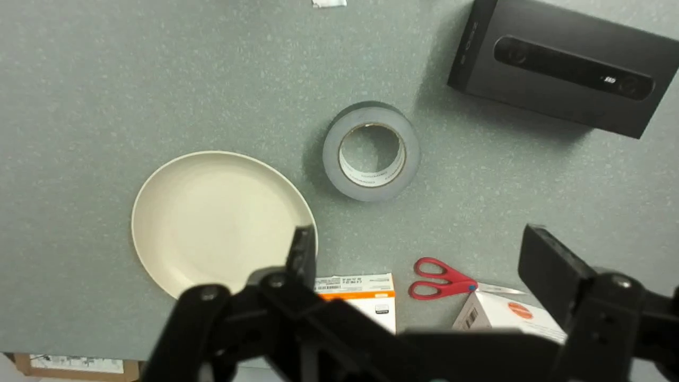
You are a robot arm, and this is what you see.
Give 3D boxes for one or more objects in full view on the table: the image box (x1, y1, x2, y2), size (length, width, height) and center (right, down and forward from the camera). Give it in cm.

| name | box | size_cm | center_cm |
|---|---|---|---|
| roll of gray tape | [323, 101, 421, 202] | [11.7, 11.0, 5.3] | [3.8, -5.2, 48.0] |

